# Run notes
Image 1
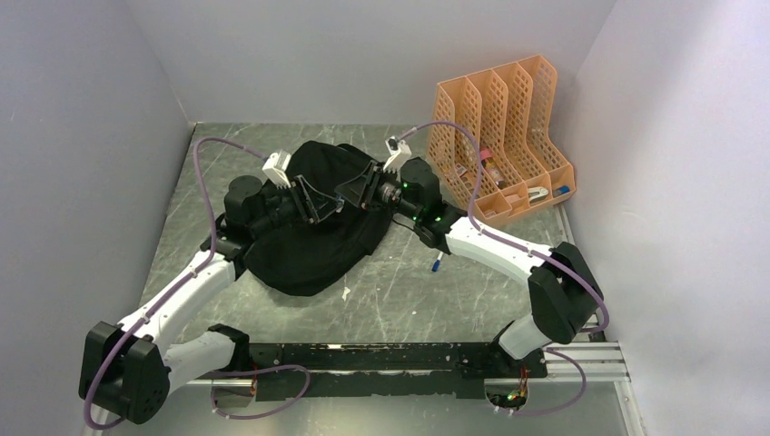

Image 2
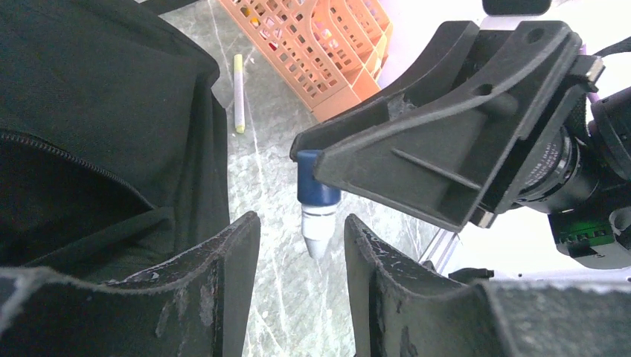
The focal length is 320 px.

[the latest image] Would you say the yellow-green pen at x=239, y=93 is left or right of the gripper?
left

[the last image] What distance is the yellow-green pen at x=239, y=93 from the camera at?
44.0cm

